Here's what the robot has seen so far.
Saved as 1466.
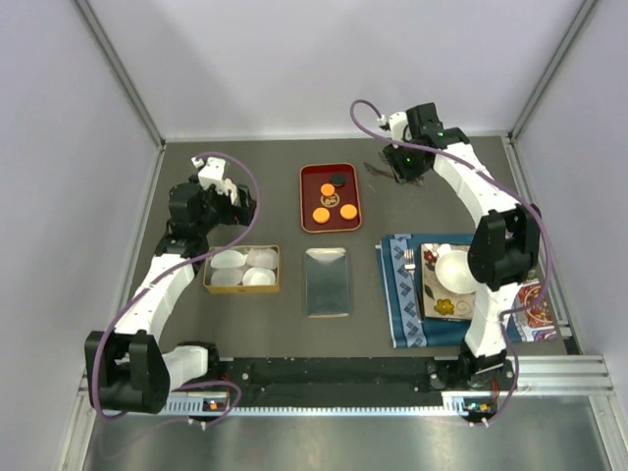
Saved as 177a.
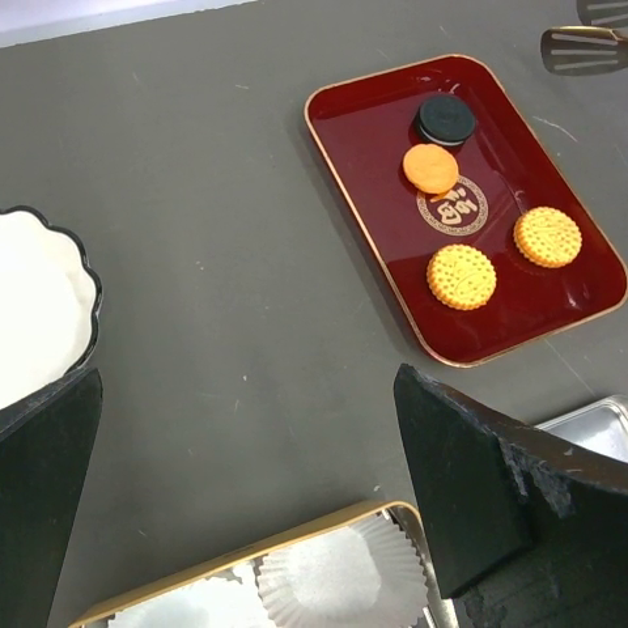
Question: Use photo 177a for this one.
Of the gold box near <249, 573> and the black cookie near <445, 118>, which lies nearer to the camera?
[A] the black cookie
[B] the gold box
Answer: [B]

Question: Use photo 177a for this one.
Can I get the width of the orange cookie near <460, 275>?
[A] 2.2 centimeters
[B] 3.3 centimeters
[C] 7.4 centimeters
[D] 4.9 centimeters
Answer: [D]

